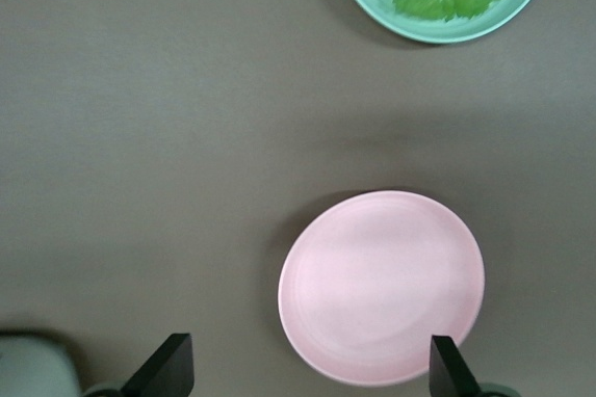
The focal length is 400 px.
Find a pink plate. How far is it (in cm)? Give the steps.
Location: (382, 274)
Endpoints: (300, 355), (460, 219)
Size in pixels = sqrt((460 - 300)**2 + (355 - 219)**2) = 210 px
Real size ~ 20.1 cm
Distance from the camera = focal length * real size / size in pixels = 400 * 20.1 / 210 = 38.3 cm
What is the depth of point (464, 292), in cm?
40.4
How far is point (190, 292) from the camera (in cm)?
38.3
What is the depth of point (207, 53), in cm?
33.5
